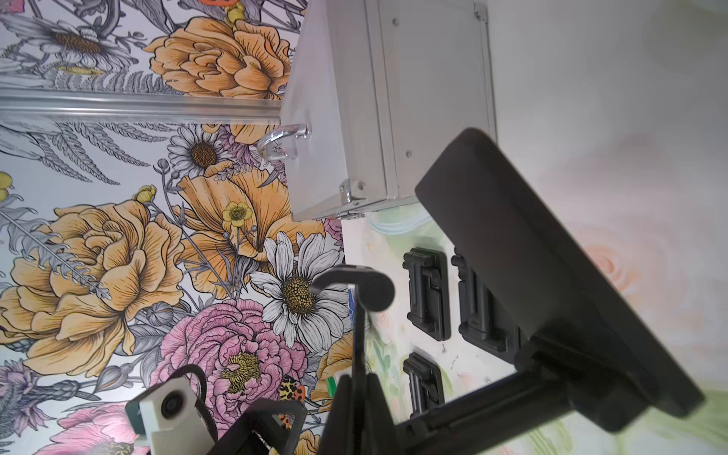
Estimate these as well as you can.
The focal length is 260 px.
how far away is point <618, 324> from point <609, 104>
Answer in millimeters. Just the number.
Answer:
168
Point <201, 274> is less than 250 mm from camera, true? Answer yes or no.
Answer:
No
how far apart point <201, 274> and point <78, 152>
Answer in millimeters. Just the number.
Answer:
318
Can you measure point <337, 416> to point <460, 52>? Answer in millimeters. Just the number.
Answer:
269
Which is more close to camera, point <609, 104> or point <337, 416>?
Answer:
point <337, 416>
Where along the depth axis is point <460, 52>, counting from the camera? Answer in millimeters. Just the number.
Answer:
224
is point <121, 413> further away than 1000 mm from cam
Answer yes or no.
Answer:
No
